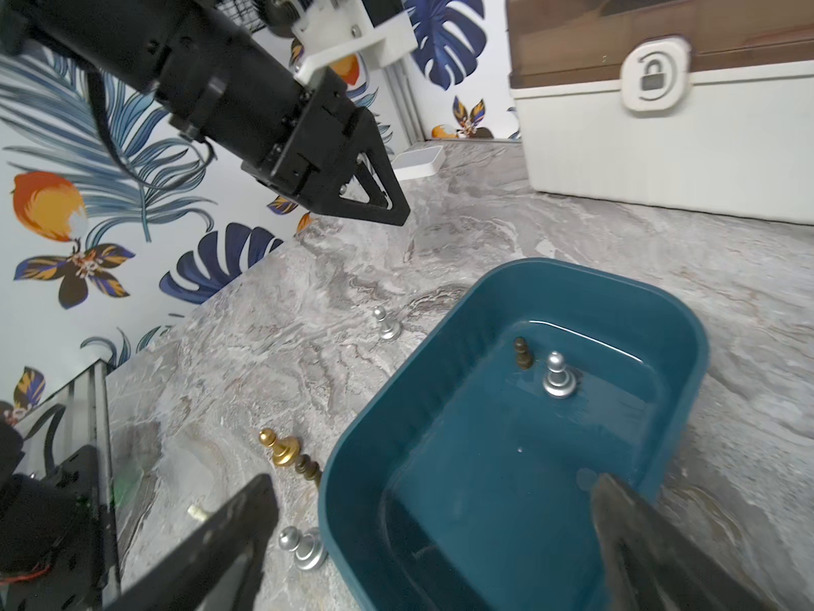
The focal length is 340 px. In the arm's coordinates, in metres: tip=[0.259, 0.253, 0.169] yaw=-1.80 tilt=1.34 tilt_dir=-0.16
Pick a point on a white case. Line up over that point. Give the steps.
White case: pixel (704, 147)
Where the gripper would land: below the picture
Error right in the picture: about 0.232 m
Error up in the picture: about 0.284 m
Picture right, in the arm's axes = (cos(yaw), sin(yaw)) = (cos(-1.80), sin(-1.80)) = (-0.227, -0.974)
Picture up, in the arm's axes = (-sin(yaw), cos(yaw)) = (0.974, -0.227)
Move = error right * picture right + error up * picture up = 0.232 * (-0.227, -0.974) + 0.284 * (0.974, -0.227) = (0.224, -0.290) m
New position = tip + move = (0.259, 0.253) + (0.224, -0.290) = (0.483, -0.037) m
Length of the move = sqrt(0.224^2 + (-0.290)^2) = 0.366 m
Lined up before moving (within 0.02 m)? 0.366 >= 0.02, so no
